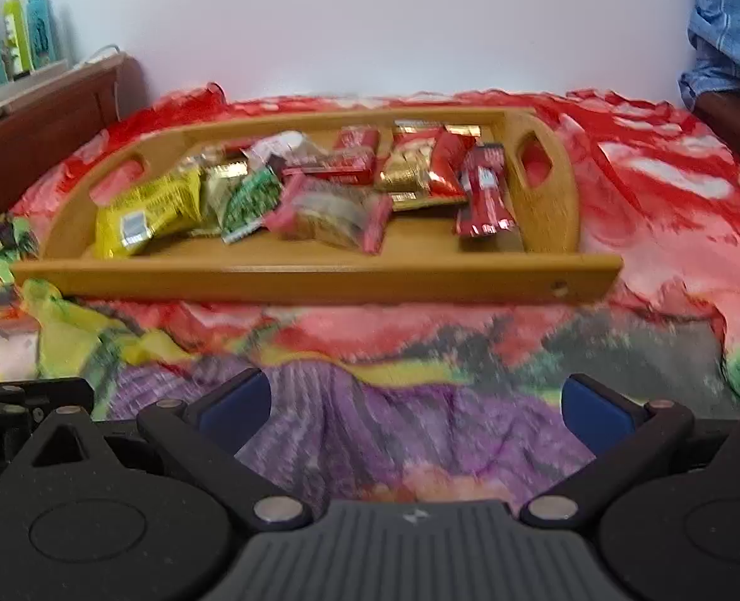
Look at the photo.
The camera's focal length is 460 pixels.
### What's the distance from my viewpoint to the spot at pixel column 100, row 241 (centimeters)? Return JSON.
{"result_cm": 27.6}

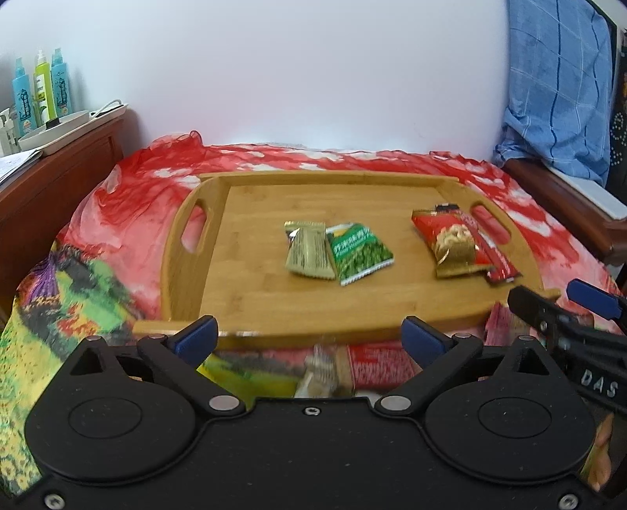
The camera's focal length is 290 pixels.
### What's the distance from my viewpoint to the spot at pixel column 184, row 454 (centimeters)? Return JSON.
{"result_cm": 4.2}

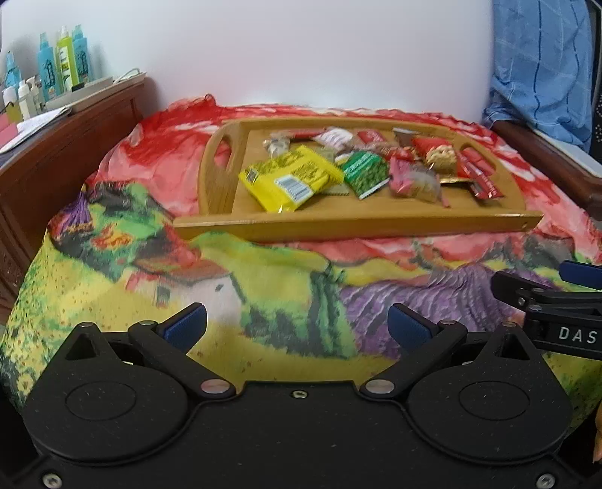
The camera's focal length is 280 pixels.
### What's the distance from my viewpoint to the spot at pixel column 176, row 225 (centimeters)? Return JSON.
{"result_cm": 20.6}

